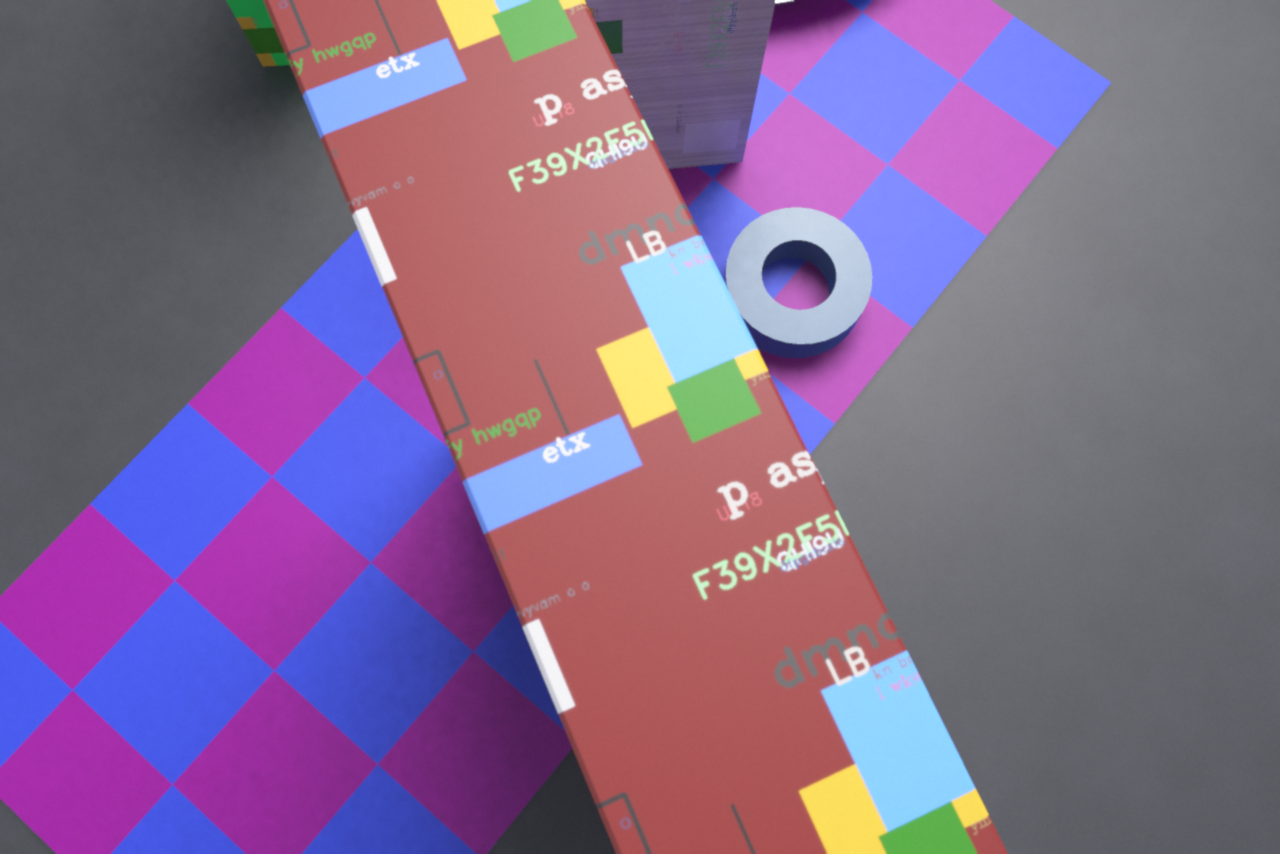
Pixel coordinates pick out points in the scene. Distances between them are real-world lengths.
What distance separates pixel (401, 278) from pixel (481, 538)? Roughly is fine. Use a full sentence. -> Measured point to point, pixel (401, 278) and pixel (481, 538) are 29cm apart.
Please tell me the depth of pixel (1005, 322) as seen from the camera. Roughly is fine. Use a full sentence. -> The camera is separated from pixel (1005, 322) by 49cm.
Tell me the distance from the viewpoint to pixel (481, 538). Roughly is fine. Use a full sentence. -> The depth of pixel (481, 538) is 46cm.
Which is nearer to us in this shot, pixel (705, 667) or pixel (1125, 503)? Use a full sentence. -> Comparing pixel (705, 667) and pixel (1125, 503), the smaller distance from the camera belongs to pixel (705, 667).
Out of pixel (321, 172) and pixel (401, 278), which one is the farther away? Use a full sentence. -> When pixel (321, 172) and pixel (401, 278) are compared by camera distance, the farther is pixel (321, 172).
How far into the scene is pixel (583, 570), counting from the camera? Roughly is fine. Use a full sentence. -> The distance from the camera to pixel (583, 570) is 17cm.
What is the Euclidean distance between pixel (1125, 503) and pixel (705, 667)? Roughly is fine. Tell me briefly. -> Straight-line distance, pixel (1125, 503) to pixel (705, 667): 36cm.
